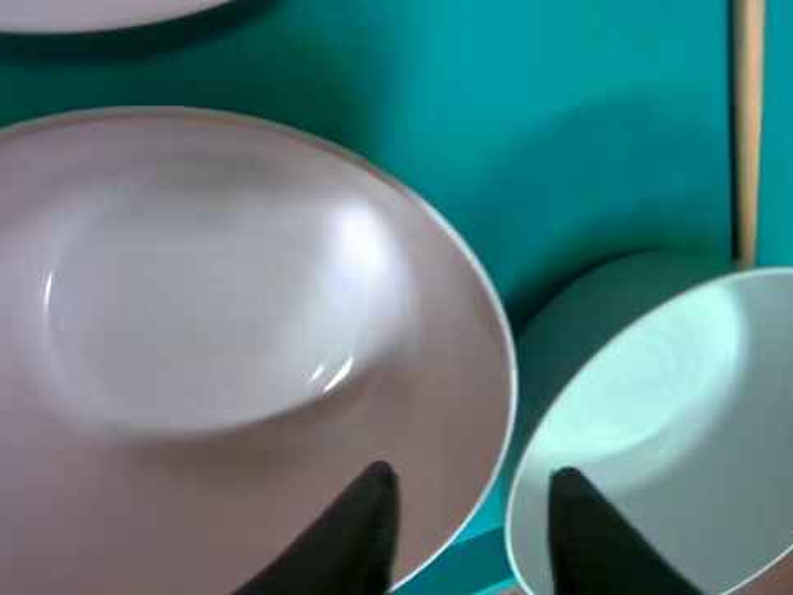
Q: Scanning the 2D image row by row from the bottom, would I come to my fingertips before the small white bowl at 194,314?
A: Yes.
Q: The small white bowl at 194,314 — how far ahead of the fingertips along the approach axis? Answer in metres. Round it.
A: The remaining forward travel before the fingers are even with the small white bowl at 194,314 is 0.05 metres.
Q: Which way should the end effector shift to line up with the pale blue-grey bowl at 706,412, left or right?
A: Compared with the jaws, the pale blue-grey bowl at 706,412 is off to the right.
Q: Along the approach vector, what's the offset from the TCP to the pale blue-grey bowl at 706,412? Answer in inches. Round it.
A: In the gripper's forward direction, the gap from the tips to the pale blue-grey bowl at 706,412 measures 4 inches.
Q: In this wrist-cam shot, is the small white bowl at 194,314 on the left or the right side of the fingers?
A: Measured against the claw, the small white bowl at 194,314 lies left.
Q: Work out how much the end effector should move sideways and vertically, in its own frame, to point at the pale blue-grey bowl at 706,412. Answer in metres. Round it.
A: To line the gripper up with the pale blue-grey bowl at 706,412 in its own frame, it should move 0.09 metres right and 0.05 metres down.
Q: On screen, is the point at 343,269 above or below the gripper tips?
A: In the 2D image, the point at 343,269 is above the gripper tips.
